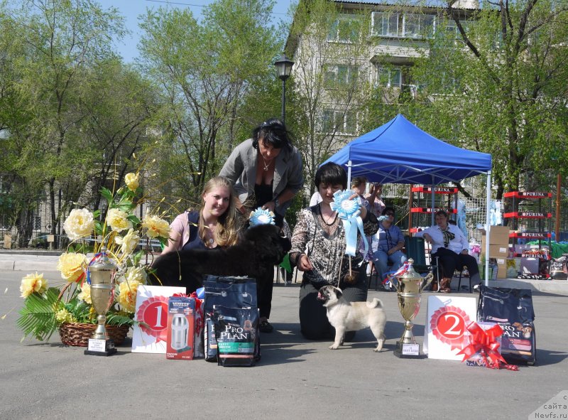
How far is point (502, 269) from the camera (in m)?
12.312
